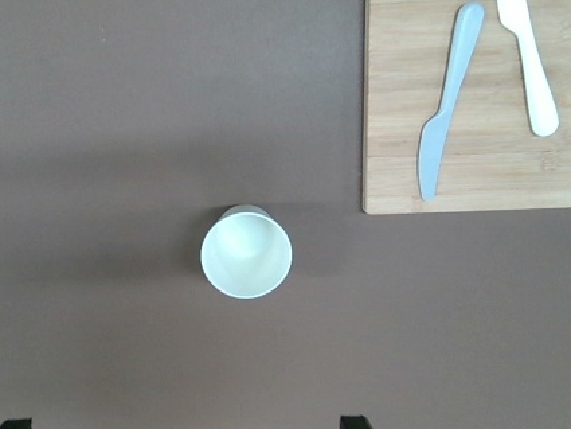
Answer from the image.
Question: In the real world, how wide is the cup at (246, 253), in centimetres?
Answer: I'd put it at 8.0 cm.

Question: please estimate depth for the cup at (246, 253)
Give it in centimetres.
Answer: It's about 50.2 cm away.

